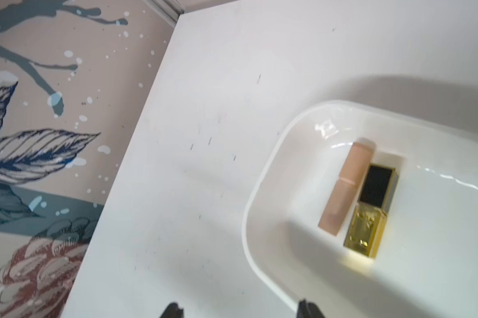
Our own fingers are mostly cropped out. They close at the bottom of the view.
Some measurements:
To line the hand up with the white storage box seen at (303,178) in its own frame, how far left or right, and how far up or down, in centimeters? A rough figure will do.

To center the white storage box seen at (303,178) on the tool axis, the gripper moves 7cm right and 7cm down.

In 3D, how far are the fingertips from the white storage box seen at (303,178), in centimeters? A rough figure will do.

The fingertips are 23cm from the white storage box seen at (303,178).

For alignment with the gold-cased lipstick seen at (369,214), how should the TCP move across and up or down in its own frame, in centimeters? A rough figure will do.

Aligning the claw with the gold-cased lipstick seen at (369,214) in the gripper's own frame takes 11cm right and 6cm down.

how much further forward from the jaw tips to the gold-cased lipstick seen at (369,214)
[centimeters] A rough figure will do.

13cm or so.

